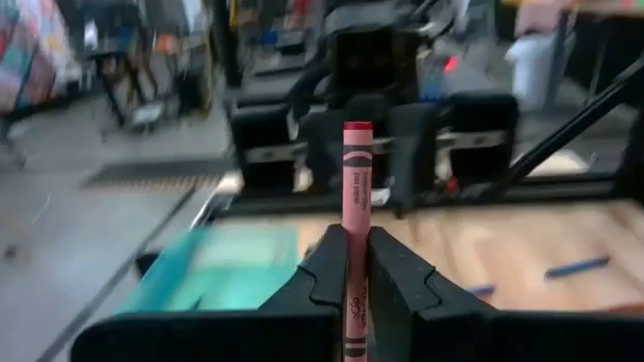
Let me check the distance from the point at column 91, row 150 to the red crayon at column 356, row 171. (Unit: meters) Just the number.
4.45

Which has the lower depth value, the red crayon at column 356, row 171 or the point at column 621, row 54?
red crayon at column 356, row 171

Checking: how far is the point at column 65, row 58 from my camera right now? (Unit: meters) Just the number.
4.47

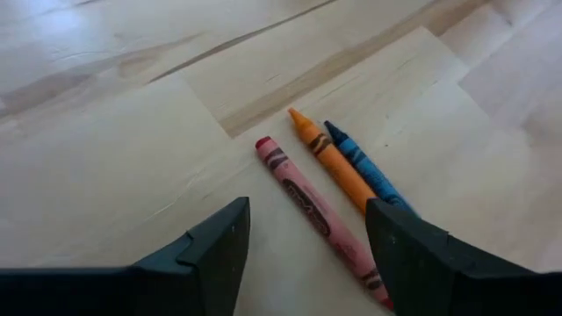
Let me check the distance from the point at column 236, row 190 to the red crayon at column 319, row 209. (Unit: meters) Just the number.
0.03

Which has the lower depth value, the point at column 432, row 297 or the red crayon at column 319, row 209?
point at column 432, row 297

Checking: how far is the point at column 449, row 207 from my camera right now? (Unit: meters) Just the number.
0.14

